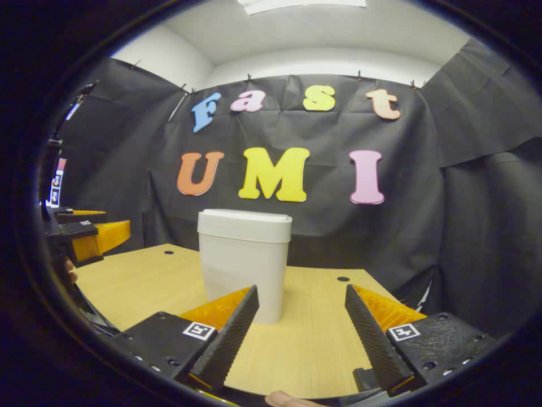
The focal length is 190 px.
Question: How far is the bin near (244, 262) away from the surface at (246, 78)? (in m) A rough figure will do.
Answer: 1.51

Question: closest to cam between the surface at (428, 166) and the bin near (244, 262)?
Answer: bin near (244, 262)

Question: What is the depth value of the surface at (400, 196)? (in m) A rough figure will do.
Answer: 0.70

Question: how far away is the surface at (286, 203) from the camera in this shot
(in m) A rough figure will do.
Answer: 0.88

Question: Work out how much farther the surface at (246, 78) lies from the camera than the surface at (258, 222) does. (in m) A rough figure will do.
Answer: 0.78

Question: Say how far the surface at (400, 196) is from the surface at (272, 345). (in m) A rough figure will do.
Answer: 0.85

Question: How far does the surface at (428, 166) sit from the surface at (258, 222)? (in m) A rough figure will do.
Answer: 0.90

Question: Where along the depth axis is the surface at (244, 118), counting from the camera? (in m) A rough figure will do.
Answer: 1.00

